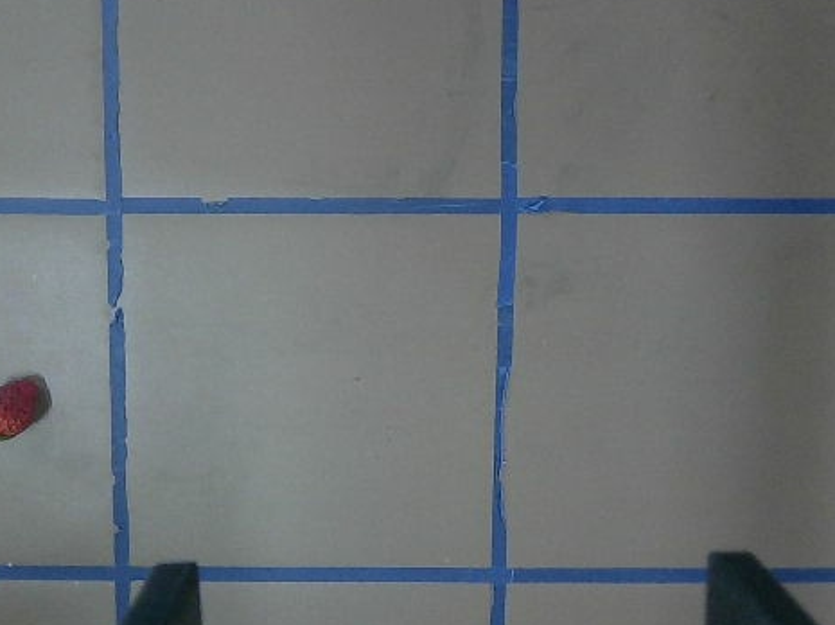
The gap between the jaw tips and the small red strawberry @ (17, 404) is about 0.419 m.
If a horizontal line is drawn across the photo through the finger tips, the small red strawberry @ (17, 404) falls above it.
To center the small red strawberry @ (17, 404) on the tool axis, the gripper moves 0.239 m left and 0.055 m down.
